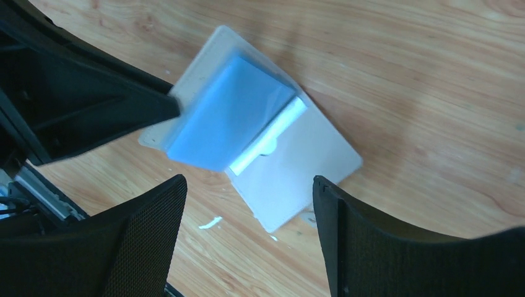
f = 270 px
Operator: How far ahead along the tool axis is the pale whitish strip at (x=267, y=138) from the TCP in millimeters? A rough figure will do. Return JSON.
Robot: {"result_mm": 68}
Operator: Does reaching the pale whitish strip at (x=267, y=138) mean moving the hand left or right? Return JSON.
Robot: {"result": "right"}
